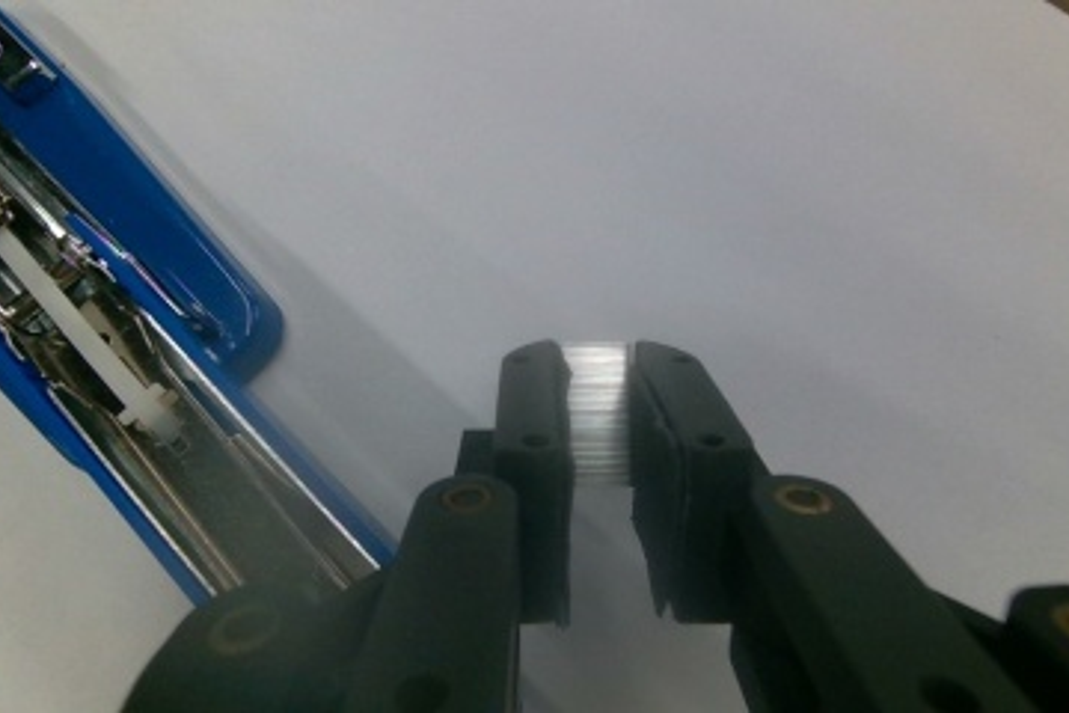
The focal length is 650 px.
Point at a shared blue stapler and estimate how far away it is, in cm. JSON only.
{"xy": [75, 280], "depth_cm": 11.2}
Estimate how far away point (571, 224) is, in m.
0.145
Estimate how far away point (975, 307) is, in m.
0.136
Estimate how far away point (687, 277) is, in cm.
14.1
